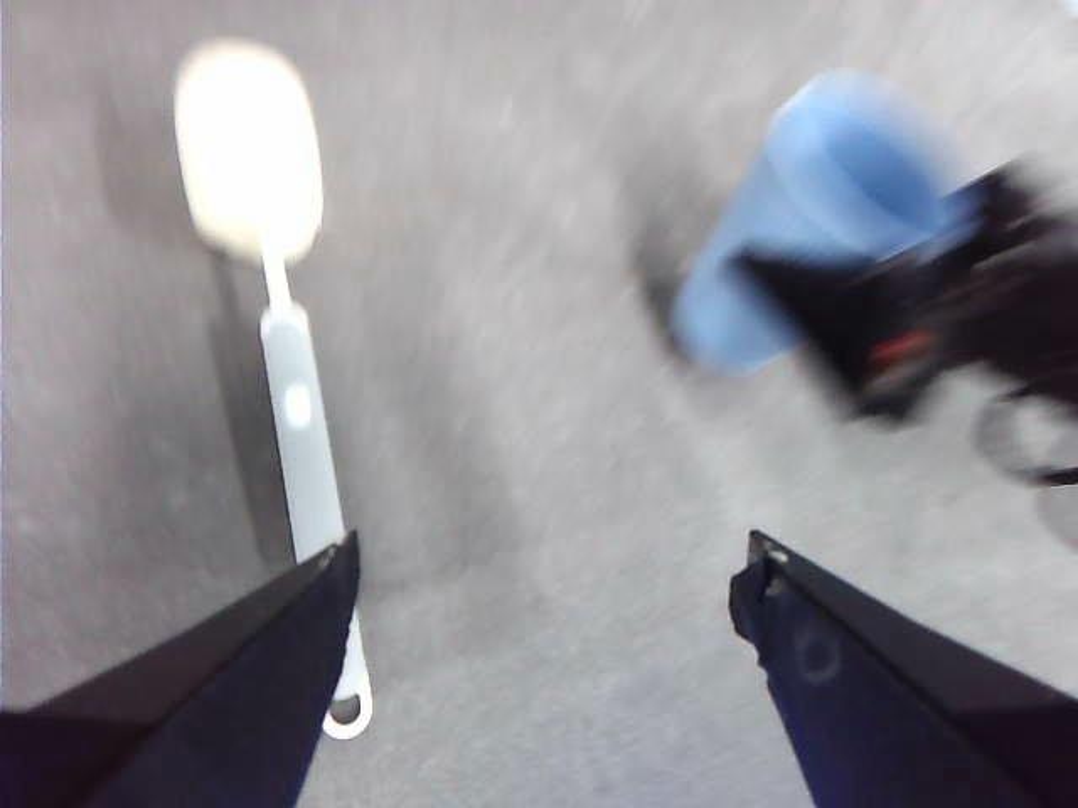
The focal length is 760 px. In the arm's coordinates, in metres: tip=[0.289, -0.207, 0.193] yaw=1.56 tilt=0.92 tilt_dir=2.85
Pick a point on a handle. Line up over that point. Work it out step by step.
Handle: at (315, 517)
Where the gripper would land: (381, 709)
Error right in the picture ≈ -0.036 m
Error up in the picture ≈ 0.065 m
Picture right, in the arm's axes = (cos(yaw), sin(yaw)) = (cos(1.56), sin(1.56)) = (0.011, 1.000)
Picture up, in the arm's axes = (-sin(yaw), cos(yaw)) = (-1.000, 0.011)
Move = error right · picture right + error up · picture up = -0.036 · (0.011, 1.000) + 0.065 · (-1.000, 0.011) = (-0.065, -0.035) m
Target = tip + move = (0.289, -0.207) + (-0.065, -0.035) = (0.224, -0.242) m
Distance to move = √((-0.065)² + (-0.035)²) = 0.074 m
Already lined up (within 0.02 m)? 0.074 ≥ 0.02, so no
